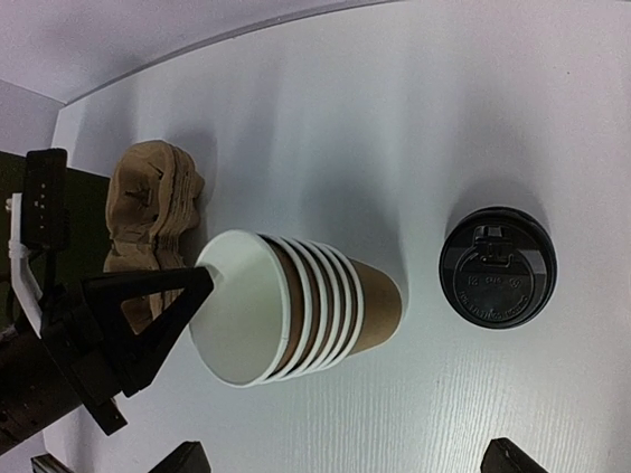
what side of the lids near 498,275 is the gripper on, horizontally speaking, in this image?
Left.

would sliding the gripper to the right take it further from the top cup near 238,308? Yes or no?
Yes.

